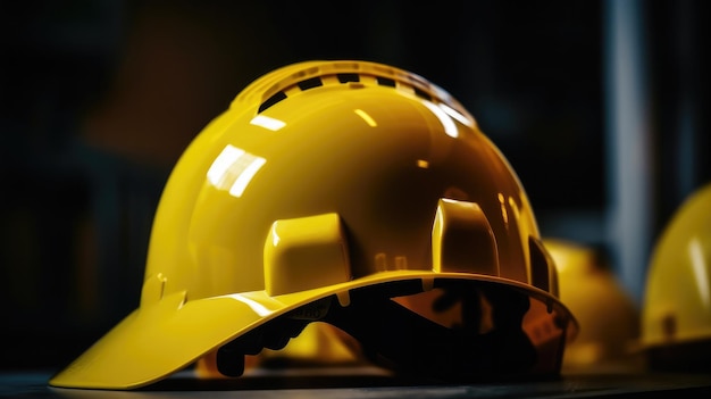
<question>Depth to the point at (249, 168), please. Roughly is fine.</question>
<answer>Roughly 0.79 metres</answer>
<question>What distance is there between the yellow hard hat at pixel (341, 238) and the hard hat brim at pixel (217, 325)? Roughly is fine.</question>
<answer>Roughly 0.08 metres</answer>
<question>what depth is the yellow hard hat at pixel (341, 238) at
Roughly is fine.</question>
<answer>Roughly 0.76 metres</answer>
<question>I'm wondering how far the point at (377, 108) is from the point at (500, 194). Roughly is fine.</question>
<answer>Roughly 0.09 metres</answer>
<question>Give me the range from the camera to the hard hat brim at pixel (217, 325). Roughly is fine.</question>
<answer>Roughly 0.75 metres</answer>
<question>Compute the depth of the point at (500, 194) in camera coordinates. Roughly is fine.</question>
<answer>Roughly 0.82 metres</answer>
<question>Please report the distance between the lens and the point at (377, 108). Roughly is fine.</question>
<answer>Roughly 0.82 metres</answer>
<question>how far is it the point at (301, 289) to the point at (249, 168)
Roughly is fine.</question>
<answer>Roughly 0.08 metres</answer>
